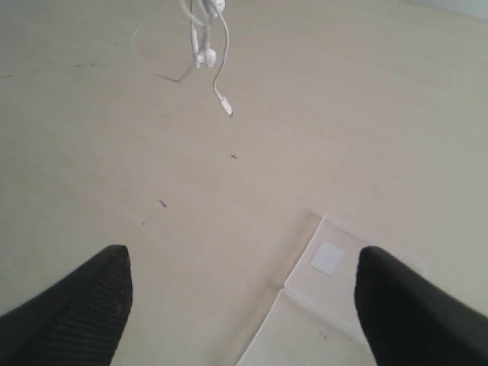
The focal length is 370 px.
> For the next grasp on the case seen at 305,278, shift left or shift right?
It's right for the case seen at 305,278.
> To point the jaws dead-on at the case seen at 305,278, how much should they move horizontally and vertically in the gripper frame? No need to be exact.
Go 7 centimetres right and 17 centimetres down.
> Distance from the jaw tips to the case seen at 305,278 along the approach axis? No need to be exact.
Approximately 22 centimetres.
